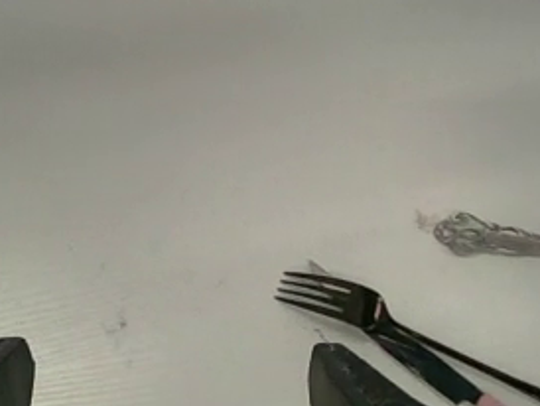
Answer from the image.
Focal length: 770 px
the point at (505,138) vs the point at (131,330) closest = point at (131,330)
closest between the point at (166,213) and the point at (521,152) = point at (166,213)
the point at (276,111) z-depth (centimetres) = 48.2
direct distance the point at (276,111)–the point at (215,304) (centimetres) = 13.1
the point at (166,213) to the point at (121,243) straight line (centimetres) = 3.2
